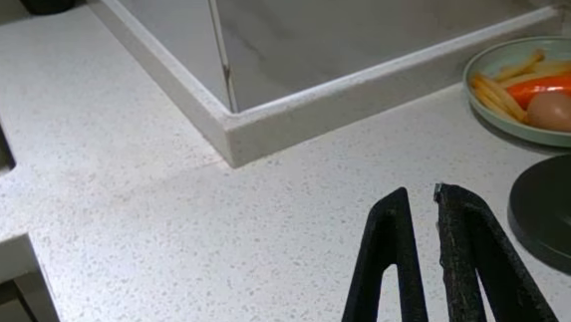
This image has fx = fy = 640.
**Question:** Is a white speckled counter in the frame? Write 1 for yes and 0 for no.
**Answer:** 1

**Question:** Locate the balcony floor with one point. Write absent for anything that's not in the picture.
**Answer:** absent

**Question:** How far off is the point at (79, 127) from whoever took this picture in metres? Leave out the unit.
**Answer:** 0.702

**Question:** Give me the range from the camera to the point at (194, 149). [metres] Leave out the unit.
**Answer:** 0.639

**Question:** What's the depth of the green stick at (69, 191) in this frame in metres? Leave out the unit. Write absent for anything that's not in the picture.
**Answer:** absent

